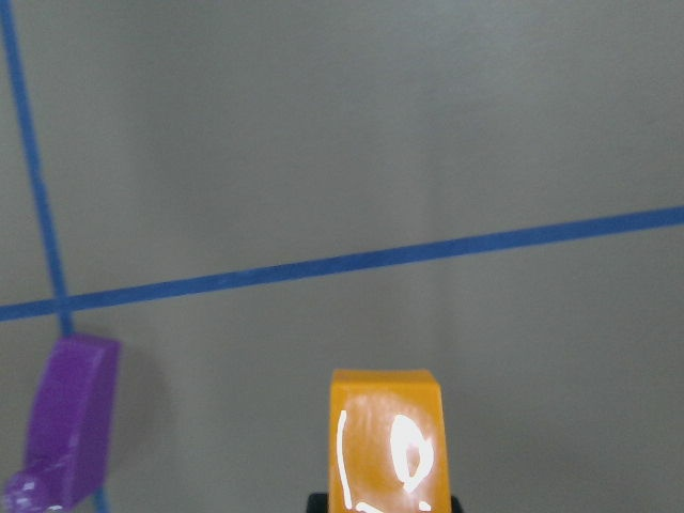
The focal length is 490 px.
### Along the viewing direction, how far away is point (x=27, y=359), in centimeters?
Maybe 32.0 centimeters.

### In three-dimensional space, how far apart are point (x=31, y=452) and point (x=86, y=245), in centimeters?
Estimated: 12.4 centimeters.

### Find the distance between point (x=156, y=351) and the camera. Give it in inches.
I'd say 12.1 inches.

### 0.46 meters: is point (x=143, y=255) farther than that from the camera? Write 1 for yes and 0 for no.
0

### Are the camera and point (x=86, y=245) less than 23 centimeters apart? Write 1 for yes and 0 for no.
0

